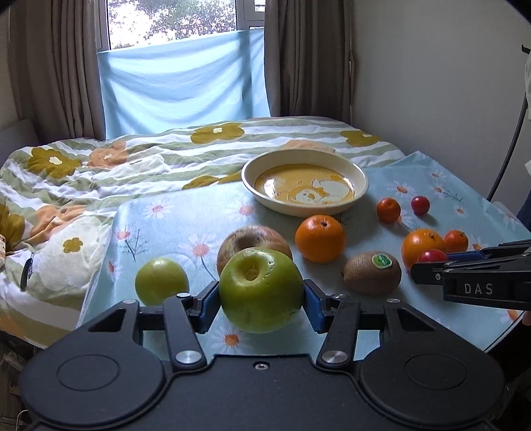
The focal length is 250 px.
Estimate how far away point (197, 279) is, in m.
0.27
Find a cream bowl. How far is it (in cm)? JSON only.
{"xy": [273, 159], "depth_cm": 44.4}
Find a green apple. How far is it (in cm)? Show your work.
Position in the image: (261, 283)
Edge pixels: (218, 290), (303, 290)
Size in the image = 303 - 218 = 85 px
Physical size ≈ 4.6 cm
Distance = focal length · physical size / size in the image = 250 · 4.6 / 85 = 13.5 cm
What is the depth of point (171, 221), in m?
0.35
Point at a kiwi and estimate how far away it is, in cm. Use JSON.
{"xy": [367, 273], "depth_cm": 22.4}
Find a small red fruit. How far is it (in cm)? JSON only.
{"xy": [419, 204], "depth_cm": 33.3}
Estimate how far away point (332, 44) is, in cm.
120.3
